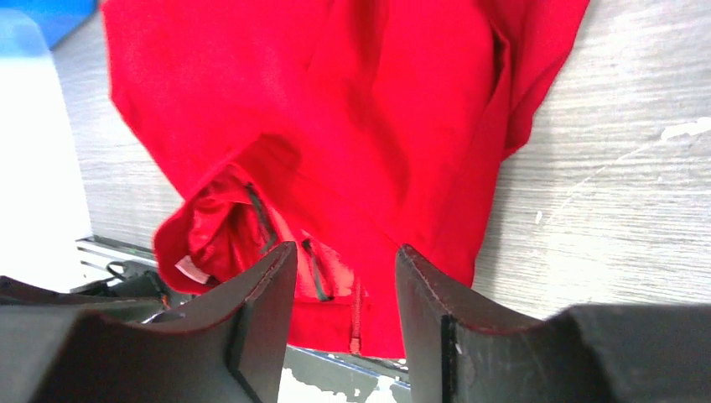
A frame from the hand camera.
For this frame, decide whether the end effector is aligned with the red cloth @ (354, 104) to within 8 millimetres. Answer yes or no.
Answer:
no
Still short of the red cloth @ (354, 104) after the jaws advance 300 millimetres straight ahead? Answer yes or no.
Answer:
no
